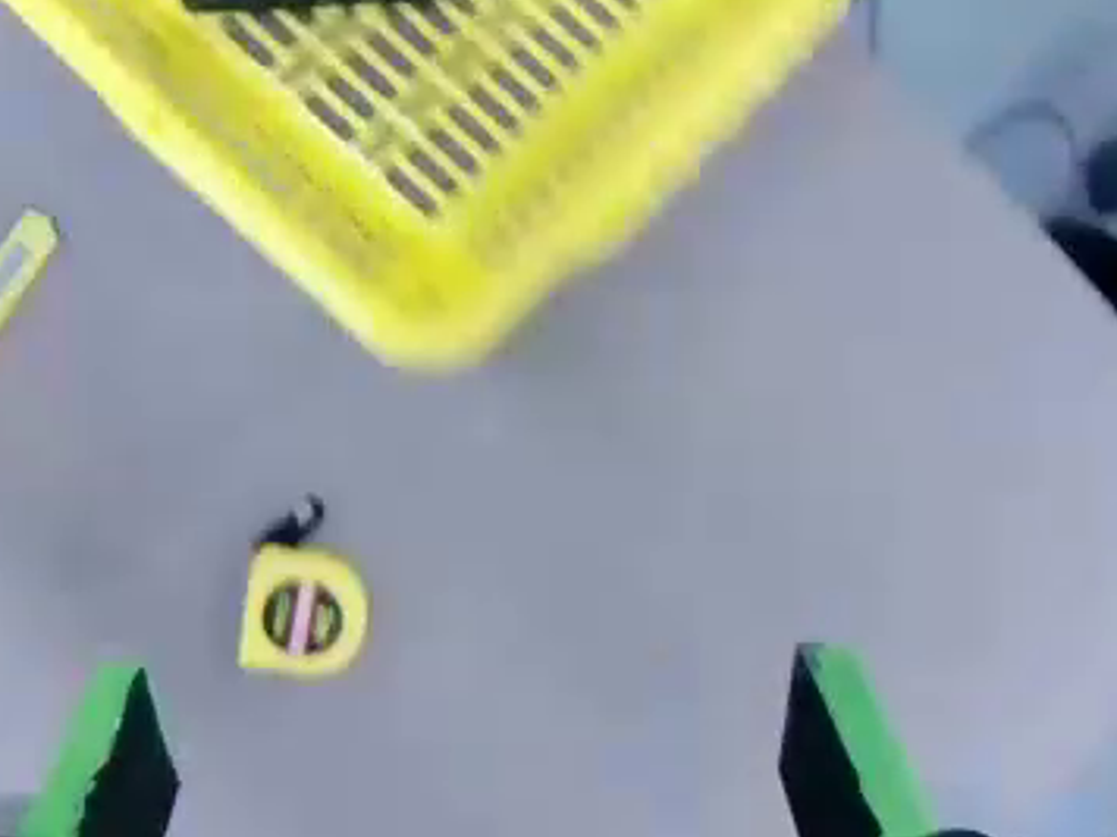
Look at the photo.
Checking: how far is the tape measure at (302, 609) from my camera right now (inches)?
21.9 inches
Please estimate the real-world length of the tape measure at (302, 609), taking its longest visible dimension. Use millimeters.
91 millimeters
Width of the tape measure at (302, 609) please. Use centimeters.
5.9 centimeters
